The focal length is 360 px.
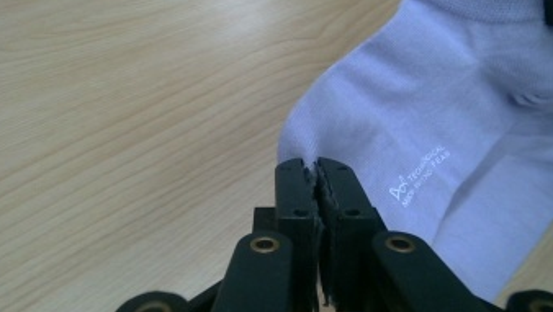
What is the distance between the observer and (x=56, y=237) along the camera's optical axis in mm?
178

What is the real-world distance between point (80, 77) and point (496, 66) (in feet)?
0.79

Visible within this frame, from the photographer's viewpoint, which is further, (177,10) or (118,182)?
(177,10)

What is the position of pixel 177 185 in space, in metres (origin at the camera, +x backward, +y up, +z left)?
(-0.197, -0.017, 0.055)

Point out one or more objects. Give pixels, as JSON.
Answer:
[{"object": "pale lilac sock", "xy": [449, 126]}]

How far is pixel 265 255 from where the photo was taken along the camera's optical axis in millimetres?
68

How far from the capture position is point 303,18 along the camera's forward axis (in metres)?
0.28

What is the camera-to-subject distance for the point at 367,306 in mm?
75

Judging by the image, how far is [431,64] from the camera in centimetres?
16.1

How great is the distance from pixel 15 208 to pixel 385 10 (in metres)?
0.29

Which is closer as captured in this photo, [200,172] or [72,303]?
[72,303]

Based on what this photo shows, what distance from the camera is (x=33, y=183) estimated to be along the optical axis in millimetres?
192

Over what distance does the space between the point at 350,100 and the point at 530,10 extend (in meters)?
0.09

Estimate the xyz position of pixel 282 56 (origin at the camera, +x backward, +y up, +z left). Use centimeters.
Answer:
(-25.5, 7.1, -0.4)

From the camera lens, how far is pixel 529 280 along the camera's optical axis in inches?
7.11

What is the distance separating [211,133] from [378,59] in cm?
10.9

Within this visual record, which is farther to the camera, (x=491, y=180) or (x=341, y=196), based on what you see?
(x=491, y=180)

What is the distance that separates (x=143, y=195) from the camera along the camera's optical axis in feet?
0.63
